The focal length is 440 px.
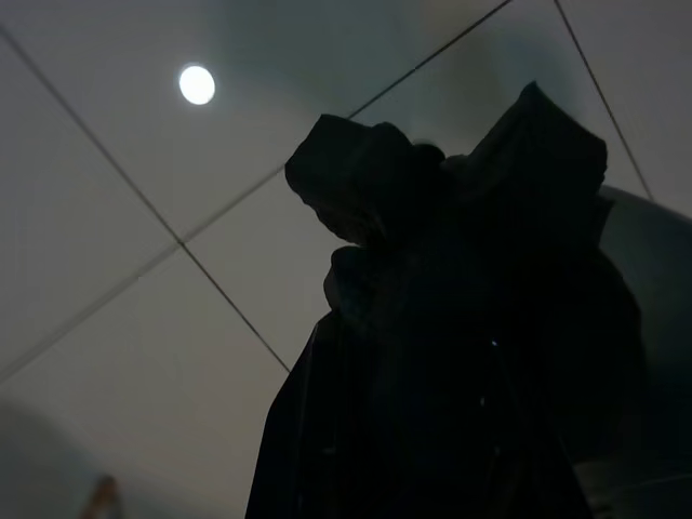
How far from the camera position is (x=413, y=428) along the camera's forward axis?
7.0cm

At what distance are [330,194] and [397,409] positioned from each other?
0.043m

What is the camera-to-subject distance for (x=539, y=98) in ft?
0.284

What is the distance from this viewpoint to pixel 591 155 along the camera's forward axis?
8.6 centimetres

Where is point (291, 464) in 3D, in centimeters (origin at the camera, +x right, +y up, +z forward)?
(-0.9, -3.2, 6.7)

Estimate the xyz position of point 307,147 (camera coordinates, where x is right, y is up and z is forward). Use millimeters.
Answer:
(-9, 23, 94)

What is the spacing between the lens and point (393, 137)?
0.088m

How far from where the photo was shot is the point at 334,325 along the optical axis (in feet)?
0.289

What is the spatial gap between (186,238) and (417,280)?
55.8cm

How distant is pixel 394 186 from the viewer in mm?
84

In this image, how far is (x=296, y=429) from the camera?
7.1cm

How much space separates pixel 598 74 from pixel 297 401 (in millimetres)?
616

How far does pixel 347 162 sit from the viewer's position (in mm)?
86

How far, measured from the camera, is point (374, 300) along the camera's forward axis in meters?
0.082

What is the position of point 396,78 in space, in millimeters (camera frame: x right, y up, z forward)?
(56, 218, 539)

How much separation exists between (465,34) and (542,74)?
10.8 centimetres
